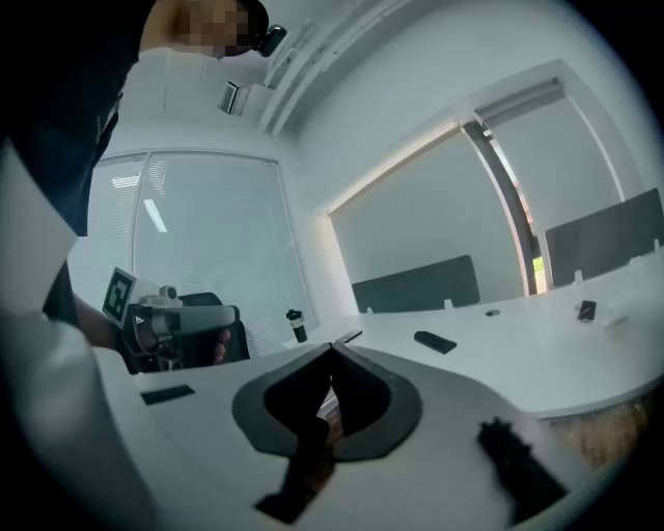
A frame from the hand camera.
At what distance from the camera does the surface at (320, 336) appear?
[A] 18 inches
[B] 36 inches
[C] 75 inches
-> B
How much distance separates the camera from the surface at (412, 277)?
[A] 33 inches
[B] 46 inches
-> A
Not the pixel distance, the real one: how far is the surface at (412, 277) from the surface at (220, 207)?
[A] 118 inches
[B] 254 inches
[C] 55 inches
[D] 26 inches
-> C
